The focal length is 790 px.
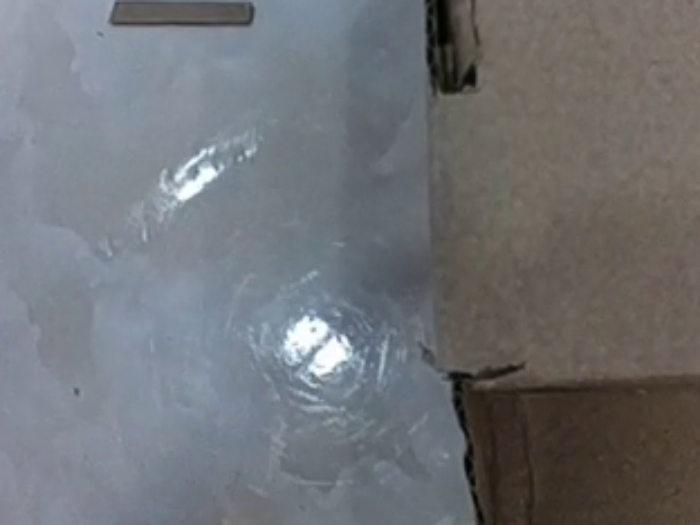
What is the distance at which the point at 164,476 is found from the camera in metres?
0.136

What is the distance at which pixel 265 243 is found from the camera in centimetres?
13.9

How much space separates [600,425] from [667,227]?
57 mm

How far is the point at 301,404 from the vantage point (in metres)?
0.134

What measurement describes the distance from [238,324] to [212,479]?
2.8 centimetres

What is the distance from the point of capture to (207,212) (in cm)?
14.1

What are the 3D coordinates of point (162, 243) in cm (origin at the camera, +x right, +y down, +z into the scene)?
(-3.4, -0.3, 14.2)

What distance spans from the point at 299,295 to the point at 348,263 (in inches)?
0.40

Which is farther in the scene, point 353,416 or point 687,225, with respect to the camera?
point 353,416

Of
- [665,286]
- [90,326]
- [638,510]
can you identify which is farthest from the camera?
[90,326]

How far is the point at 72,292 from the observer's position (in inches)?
5.64

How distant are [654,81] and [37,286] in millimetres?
117

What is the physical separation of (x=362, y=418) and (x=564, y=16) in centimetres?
7.7

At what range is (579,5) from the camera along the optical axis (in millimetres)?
79

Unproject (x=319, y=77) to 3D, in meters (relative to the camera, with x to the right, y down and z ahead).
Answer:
(-0.006, -0.033, 0.142)

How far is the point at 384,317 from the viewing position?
13.4 cm

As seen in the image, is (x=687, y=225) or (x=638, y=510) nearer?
(x=687, y=225)

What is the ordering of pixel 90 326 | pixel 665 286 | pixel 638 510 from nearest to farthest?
1. pixel 665 286
2. pixel 638 510
3. pixel 90 326

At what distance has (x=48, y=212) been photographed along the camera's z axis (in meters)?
0.146

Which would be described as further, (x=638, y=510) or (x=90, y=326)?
(x=90, y=326)

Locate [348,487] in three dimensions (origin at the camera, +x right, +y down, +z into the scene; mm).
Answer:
(-1, 38, 131)

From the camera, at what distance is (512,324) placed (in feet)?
0.244
